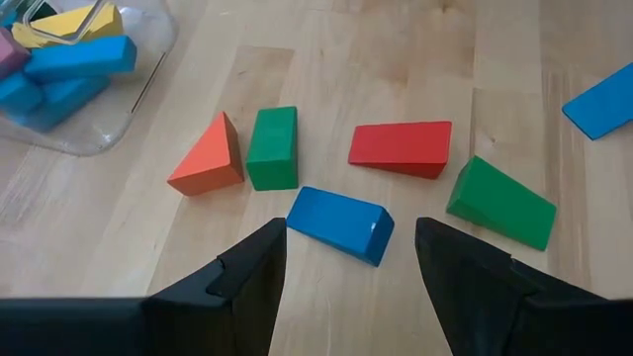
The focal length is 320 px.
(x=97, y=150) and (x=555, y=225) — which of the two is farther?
(x=97, y=150)

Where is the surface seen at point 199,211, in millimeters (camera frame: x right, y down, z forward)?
(-81, 20, 218)

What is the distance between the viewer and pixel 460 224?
198 mm

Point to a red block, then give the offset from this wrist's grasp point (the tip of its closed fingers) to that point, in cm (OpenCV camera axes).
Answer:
(401, 148), offset (4.2, -4.0, 9.3)

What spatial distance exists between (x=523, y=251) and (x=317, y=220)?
124 millimetres

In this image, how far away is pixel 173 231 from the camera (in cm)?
21.4

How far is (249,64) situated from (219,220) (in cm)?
13.0

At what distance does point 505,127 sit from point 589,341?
20.7 cm

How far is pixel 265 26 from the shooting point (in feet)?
0.905

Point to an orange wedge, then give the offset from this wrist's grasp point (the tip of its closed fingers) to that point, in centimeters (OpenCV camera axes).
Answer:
(209, 159), offset (-7.9, -3.3, 9.1)

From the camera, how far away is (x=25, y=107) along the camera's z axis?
23.5 centimetres

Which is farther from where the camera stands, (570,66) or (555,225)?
(570,66)

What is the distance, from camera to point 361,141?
0.717 feet

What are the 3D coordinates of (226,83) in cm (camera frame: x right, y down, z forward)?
(-7.4, -7.8, 25.7)

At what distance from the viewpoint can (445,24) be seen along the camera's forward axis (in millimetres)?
258

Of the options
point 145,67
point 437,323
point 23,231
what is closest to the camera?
point 437,323

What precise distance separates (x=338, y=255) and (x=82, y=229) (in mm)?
178

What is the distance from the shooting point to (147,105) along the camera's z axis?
0.256 meters

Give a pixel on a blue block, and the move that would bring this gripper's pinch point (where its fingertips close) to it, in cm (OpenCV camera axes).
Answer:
(338,224), offset (0.1, 0.6, 7.9)

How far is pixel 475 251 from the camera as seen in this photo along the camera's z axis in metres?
0.078

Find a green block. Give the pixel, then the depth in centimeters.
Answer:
[272, 148], 20.7 centimeters
